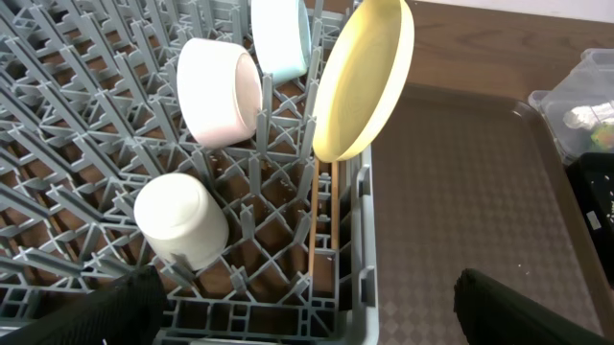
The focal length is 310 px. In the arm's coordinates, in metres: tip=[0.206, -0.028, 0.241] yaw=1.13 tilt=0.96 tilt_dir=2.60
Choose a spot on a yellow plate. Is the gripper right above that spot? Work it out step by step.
Yellow plate: at (369, 60)
Where the gripper would land: (271, 323)
Error right in the image ≈ 0.085 m
Error up in the image ≈ 0.257 m
Image right, in the arm's axes = (cos(yaw), sin(yaw)) = (cos(1.13), sin(1.13)) = (0.427, 0.904)
Image up, in the arm's axes = (-sin(yaw), cos(yaw)) = (-0.904, 0.427)
Move = error right × image right + error up × image up = 0.085 × (0.427, 0.904) + 0.257 × (-0.904, 0.427) = (-0.196, 0.187) m
Goal = tip + move = (0.206, -0.028) + (-0.196, 0.187) = (0.010, 0.159) m
Distance to move = √((-0.196)² + 0.187²) = 0.271 m
Lined up (within 0.02 m)? 0.271 ≥ 0.02, so no
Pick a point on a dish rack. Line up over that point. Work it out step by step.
Dish rack: at (67, 229)
Where the gripper would land: (271, 323)
Error right in the image ≈ -0.221 m
Error up in the image ≈ 0.087 m
Image right, in the arm's axes = (cos(yaw), sin(yaw)) = (cos(1.13), sin(1.13)) = (0.427, 0.904)
Image up, in the arm's axes = (-sin(yaw), cos(yaw)) = (-0.904, 0.427)
Move = error right × image right + error up × image up = -0.221 × (0.427, 0.904) + 0.087 × (-0.904, 0.427) = (-0.173, -0.163) m
Goal = tip + move = (0.206, -0.028) + (-0.173, -0.163) = (0.033, -0.191) m
Distance to move = √((-0.173)² + (-0.163)²) = 0.238 m
Lined up already (within 0.02 m)? 0.238 ≥ 0.02, so no
